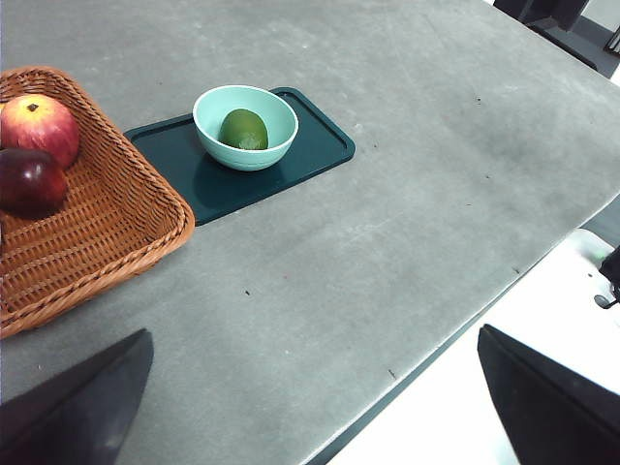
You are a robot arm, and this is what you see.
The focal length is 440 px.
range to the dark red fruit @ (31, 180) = 39 centimeters
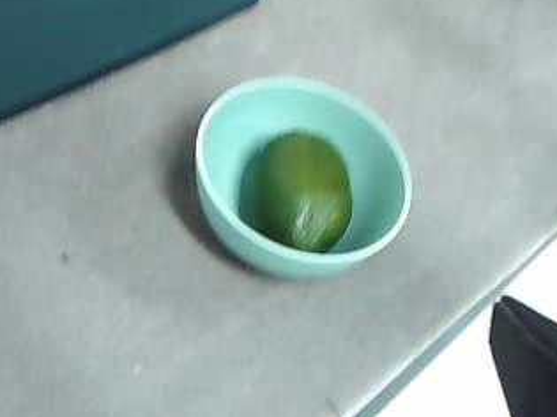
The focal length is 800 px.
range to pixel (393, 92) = 56 centimeters
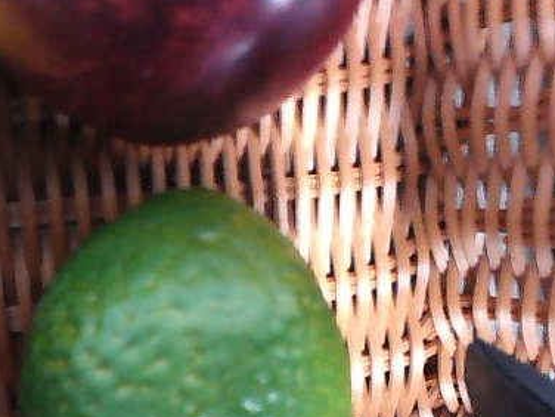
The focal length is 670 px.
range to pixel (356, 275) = 16 centimeters
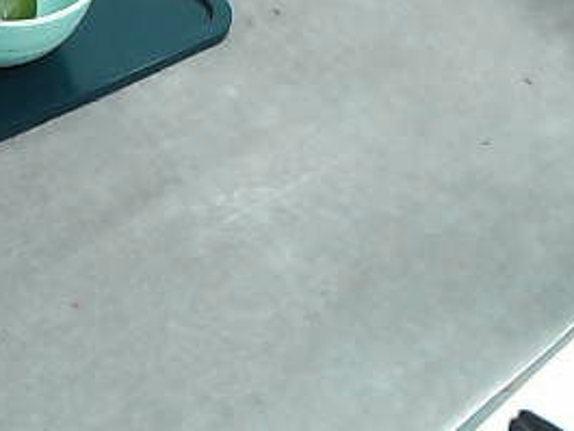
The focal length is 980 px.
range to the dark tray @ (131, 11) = 58 centimeters
